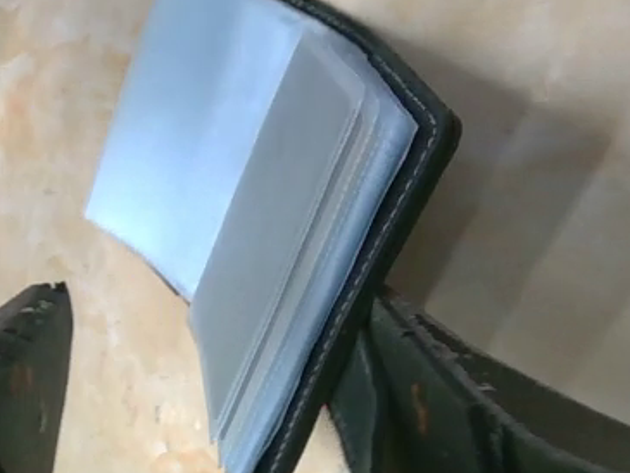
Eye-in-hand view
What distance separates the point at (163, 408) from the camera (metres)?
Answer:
roughly 0.256 m
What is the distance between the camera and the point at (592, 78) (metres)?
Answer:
roughly 0.155 m
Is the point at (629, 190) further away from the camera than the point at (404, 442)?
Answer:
yes
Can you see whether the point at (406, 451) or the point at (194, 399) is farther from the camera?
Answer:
the point at (194, 399)
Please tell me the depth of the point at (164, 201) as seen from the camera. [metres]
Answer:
roughly 0.235 m
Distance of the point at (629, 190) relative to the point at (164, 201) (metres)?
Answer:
roughly 0.137 m
